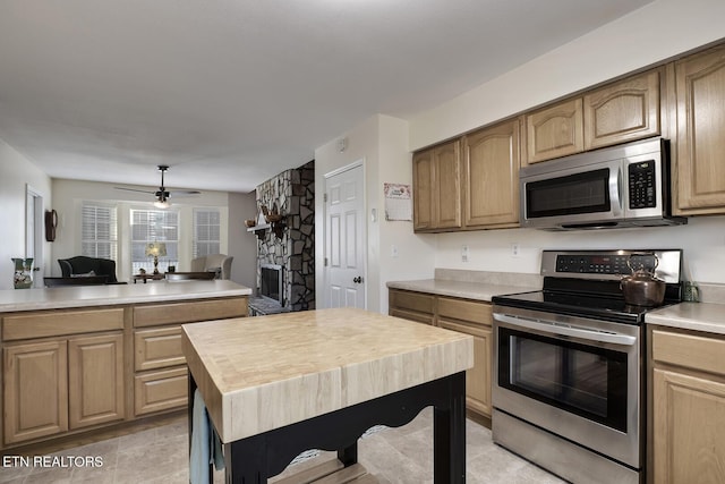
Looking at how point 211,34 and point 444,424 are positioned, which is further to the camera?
point 211,34

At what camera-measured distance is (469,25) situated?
202 cm

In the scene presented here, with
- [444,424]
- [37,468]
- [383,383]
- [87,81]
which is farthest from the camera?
[87,81]

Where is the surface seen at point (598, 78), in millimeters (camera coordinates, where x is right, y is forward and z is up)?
(1329, 2033, 918)

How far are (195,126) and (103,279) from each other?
187 cm

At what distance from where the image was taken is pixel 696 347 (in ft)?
4.74

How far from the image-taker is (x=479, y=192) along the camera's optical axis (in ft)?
9.16

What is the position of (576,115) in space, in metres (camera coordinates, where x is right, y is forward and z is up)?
(1.28, 2.17, 0.76)

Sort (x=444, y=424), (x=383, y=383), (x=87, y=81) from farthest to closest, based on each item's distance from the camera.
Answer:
(x=87, y=81) > (x=444, y=424) > (x=383, y=383)

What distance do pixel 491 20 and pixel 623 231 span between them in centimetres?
147

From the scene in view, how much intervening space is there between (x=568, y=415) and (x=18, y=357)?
2.97 metres

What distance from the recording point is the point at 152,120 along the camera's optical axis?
3502mm

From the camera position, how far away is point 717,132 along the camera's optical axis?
1.65 meters

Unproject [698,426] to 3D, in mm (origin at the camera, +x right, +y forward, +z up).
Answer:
(1354, 1456, -744)

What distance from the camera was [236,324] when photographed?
127 cm

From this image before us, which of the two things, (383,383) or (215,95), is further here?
(215,95)

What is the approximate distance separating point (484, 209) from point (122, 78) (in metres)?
2.83

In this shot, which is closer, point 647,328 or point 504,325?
point 647,328

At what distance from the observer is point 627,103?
1949mm

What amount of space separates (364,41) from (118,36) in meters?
1.43

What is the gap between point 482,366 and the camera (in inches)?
94.1

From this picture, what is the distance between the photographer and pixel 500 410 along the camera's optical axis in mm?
2197

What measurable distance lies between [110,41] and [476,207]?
2646 millimetres
